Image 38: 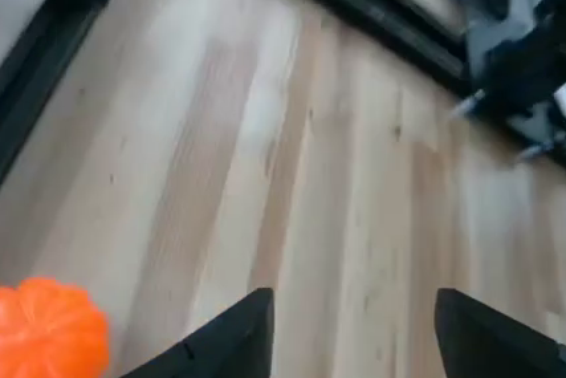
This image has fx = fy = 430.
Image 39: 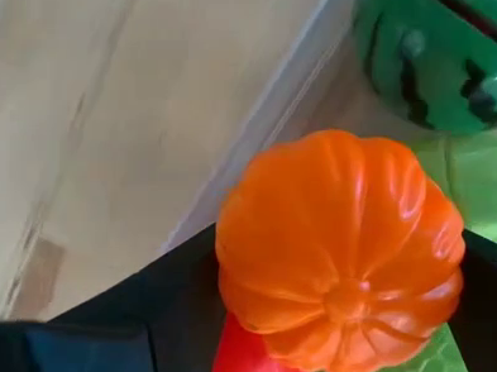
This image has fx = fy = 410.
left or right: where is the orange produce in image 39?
right
